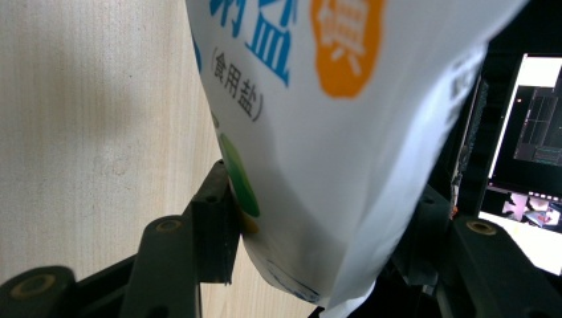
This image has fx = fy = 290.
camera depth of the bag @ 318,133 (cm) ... 5.4
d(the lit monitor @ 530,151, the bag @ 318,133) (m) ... 1.391
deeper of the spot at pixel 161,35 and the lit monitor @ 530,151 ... lit monitor @ 530,151
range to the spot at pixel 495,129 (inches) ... 43.3
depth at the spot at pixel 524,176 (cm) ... 111.0
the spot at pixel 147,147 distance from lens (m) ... 0.174
